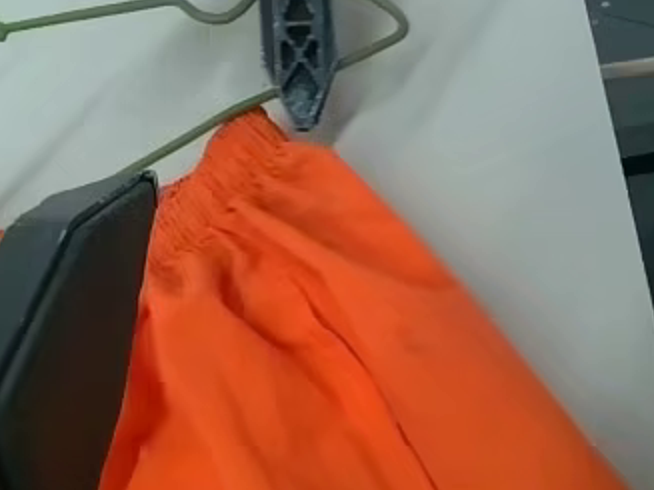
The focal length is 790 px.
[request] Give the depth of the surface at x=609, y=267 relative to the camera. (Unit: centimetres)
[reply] About 25.9 cm.
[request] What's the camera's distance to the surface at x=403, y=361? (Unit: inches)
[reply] I'd estimate 9.9 in.
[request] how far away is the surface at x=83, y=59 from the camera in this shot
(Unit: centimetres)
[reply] Somewhere near 41.1 cm.
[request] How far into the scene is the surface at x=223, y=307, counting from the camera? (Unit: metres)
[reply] Around 0.288 m.
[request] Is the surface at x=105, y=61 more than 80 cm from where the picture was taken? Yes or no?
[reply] No
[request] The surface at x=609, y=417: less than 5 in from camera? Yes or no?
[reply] No
